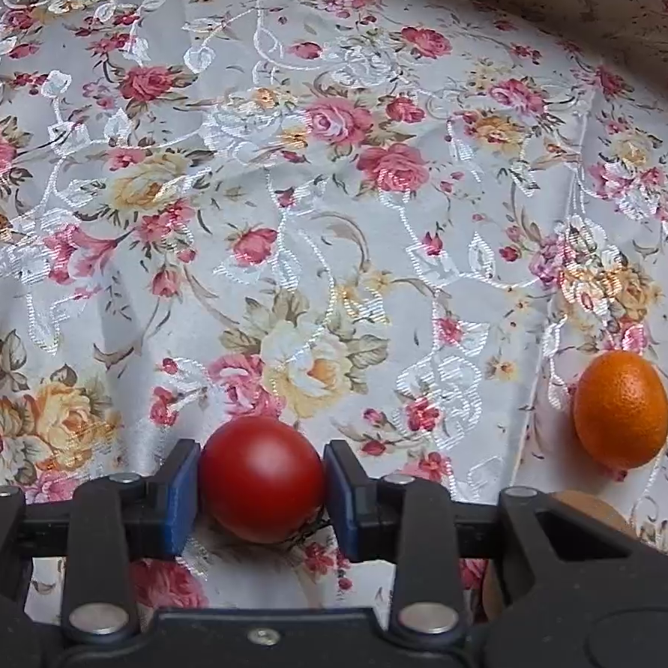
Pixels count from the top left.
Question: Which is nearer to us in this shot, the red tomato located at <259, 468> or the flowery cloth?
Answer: The red tomato

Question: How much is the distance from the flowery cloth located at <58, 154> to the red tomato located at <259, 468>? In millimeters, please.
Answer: 147 millimetres

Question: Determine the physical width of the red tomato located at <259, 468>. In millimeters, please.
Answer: 32 millimetres

